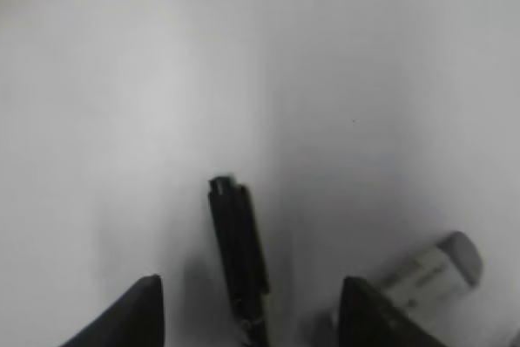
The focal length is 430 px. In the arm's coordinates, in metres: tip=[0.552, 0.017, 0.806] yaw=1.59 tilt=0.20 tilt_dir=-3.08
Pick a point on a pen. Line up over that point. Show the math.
Pen: at (244, 287)
Where the gripper would land: (250, 280)
Gap right in the image ≈ -0.002 m
Gap up in the image ≈ -0.003 m
Image right, in the arm's axes = (cos(yaw), sin(yaw)) = (cos(1.59), sin(1.59)) = (-0.019, 1.000)
Image up, in the arm's axes = (-sin(yaw), cos(yaw)) = (-1.000, -0.019)
Move = gap right * image right + gap up * image up = -0.002 * (-0.019, 1.000) + (-0.003) * (-1.000, -0.019) = (0.003, -0.002) m
Goal = tip + move = (0.552, 0.017) + (0.003, -0.002) = (0.555, 0.015) m
Length of the move = sqrt(0.003^2 + (-0.002)^2) = 0.004 m
Lined up to begin with (within 0.02 m)? 0.004 < 0.02, so yes
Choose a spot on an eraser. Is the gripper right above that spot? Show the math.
Eraser: at (429, 272)
Where the gripper would land: (250, 280)
Gap right in the image ≈ 0.063 m
Gap up in the image ≈ 0.003 m
Image right, in the arm's axes = (cos(yaw), sin(yaw)) = (cos(1.59), sin(1.59)) = (-0.019, 1.000)
Image up, in the arm's axes = (-sin(yaw), cos(yaw)) = (-1.000, -0.019)
Move = gap right * image right + gap up * image up = 0.063 * (-0.019, 1.000) + 0.003 * (-1.000, -0.019) = (-0.004, 0.063) m
Goal = tip + move = (0.552, 0.017) + (-0.004, 0.063) = (0.548, 0.080) m
Length of the move = sqrt((-0.004)^2 + 0.063^2) = 0.063 m
Lined up (within 0.02 m)? 0.063 >= 0.02, so no
